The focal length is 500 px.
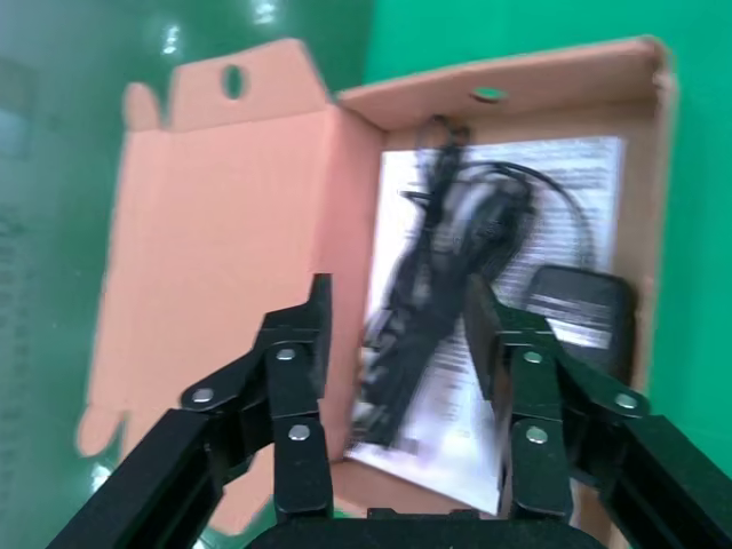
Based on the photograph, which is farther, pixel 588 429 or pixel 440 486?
pixel 440 486

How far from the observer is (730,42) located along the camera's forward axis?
0.21 m

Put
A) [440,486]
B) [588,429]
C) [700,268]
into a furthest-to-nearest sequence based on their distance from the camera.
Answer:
[440,486]
[700,268]
[588,429]

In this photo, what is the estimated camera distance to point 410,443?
30.3cm

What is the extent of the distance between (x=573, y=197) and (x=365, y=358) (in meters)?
0.16

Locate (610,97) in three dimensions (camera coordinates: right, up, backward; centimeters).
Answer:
(11.7, 8.5, -23.7)

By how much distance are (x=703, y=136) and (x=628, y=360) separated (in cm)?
10.6

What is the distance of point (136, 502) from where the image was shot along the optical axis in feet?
0.26

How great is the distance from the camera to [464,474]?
28.0 centimetres

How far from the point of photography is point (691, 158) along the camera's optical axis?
221 mm

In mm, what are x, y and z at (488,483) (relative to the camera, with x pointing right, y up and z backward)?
(68, -115, -271)

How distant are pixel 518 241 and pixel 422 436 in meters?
0.13

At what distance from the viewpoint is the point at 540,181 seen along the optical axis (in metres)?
0.26

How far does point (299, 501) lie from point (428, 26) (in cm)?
30.6

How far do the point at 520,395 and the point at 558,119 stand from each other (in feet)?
0.65

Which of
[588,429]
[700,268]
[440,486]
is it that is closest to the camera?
[588,429]

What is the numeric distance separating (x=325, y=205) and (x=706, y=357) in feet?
0.68

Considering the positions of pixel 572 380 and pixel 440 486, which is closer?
pixel 572 380

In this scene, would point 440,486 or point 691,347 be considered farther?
point 440,486

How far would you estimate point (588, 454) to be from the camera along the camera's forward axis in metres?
0.11

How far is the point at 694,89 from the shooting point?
0.22 metres

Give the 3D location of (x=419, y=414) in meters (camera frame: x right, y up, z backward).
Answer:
(0.032, -0.085, -0.301)

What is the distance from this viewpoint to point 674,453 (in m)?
0.09
